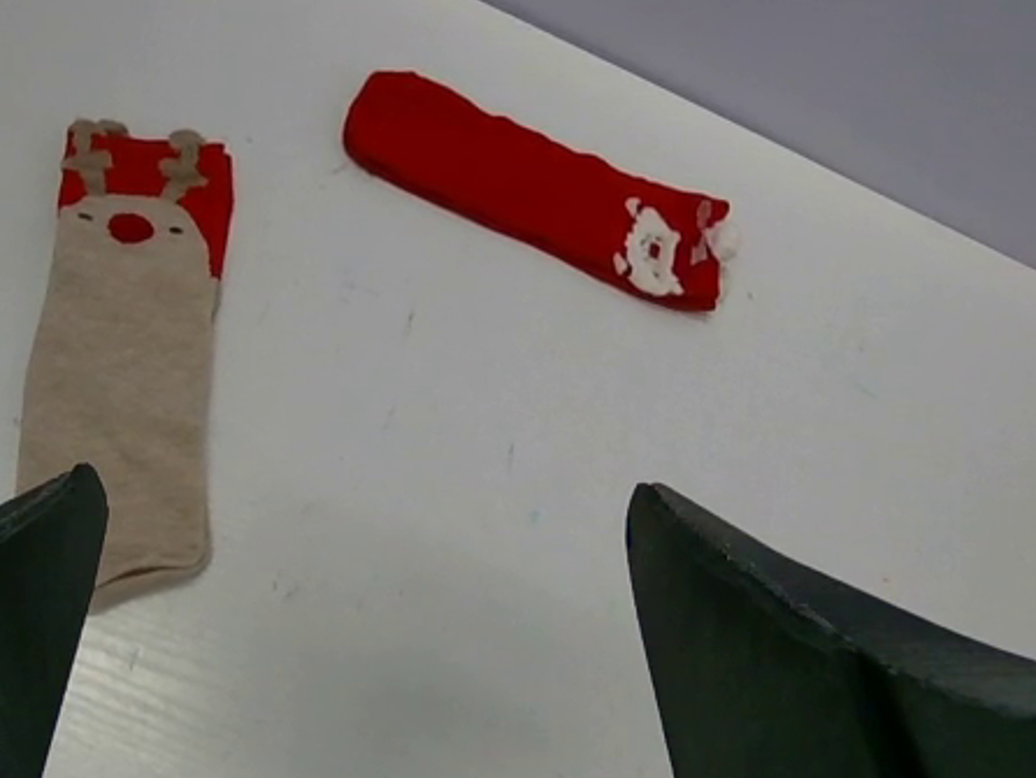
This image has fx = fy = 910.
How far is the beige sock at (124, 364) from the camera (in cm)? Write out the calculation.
Physical size ≈ 8.0 cm
Opposite edges: (31, 358), (212, 371)
Apparent size = √((212 - 31)² + (371 - 358)²) = 181 px
Depth = focal length × physical size / apparent size = 910 × 8.0 / 181 = 40.2 cm
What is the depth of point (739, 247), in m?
0.577
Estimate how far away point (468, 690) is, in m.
0.403
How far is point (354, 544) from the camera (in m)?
0.418
